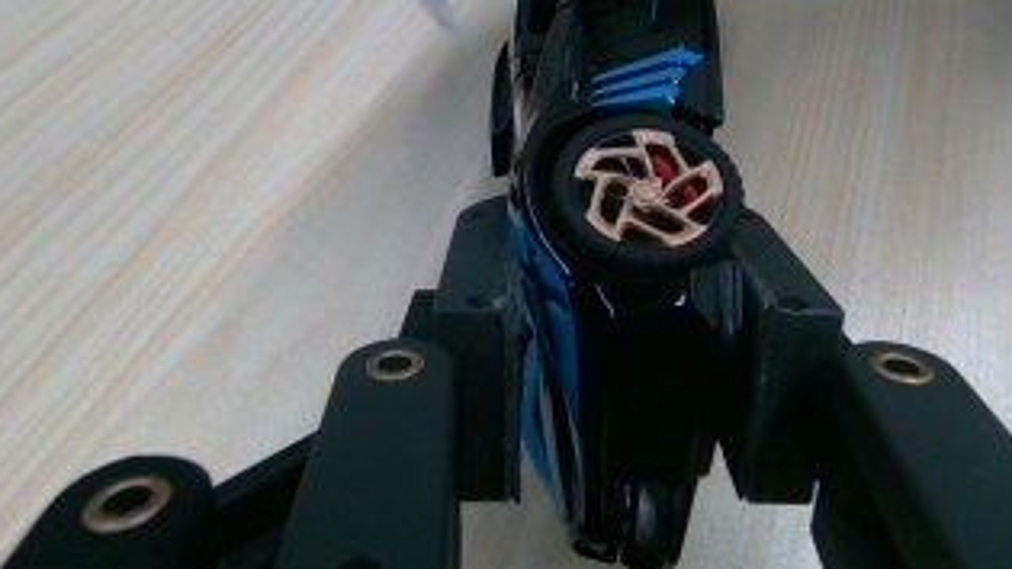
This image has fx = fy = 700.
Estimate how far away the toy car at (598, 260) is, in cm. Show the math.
Actual span ≈ 2.4 cm
Edges: (517, 269), (728, 246)
Span in the image = sqrt((728 - 517)^2 + (269 - 246)^2) = 212 px
Distance = focal length * actual span / span in the image = 700 * 2.4 / 212 = 7.9 cm
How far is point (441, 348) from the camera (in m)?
0.071
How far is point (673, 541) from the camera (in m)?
0.083
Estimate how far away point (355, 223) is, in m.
0.158
